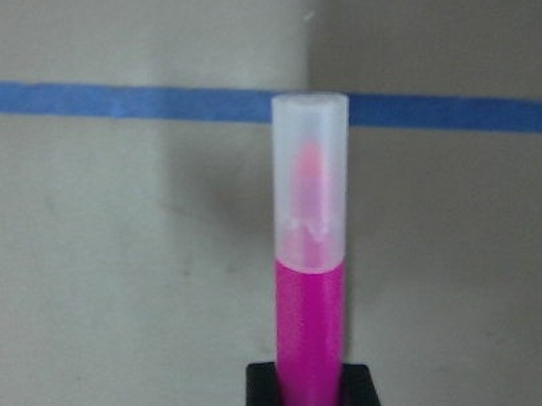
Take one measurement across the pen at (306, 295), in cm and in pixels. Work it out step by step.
Physical size: about 1.5 cm
Edges: (277, 295), (342, 295)
Size in pixels = 342 - 277 = 65 px
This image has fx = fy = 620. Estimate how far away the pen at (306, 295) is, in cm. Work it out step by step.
Distance from the camera = focal length * physical size / size in pixels = 620 * 1.5 / 65 = 14.3 cm
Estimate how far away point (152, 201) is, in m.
0.199
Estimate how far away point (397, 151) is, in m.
0.189
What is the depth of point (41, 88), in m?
0.192
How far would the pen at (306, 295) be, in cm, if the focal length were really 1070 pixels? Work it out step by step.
Distance from the camera = focal length * physical size / size in pixels = 1070 * 1.5 / 65 = 24.7 cm
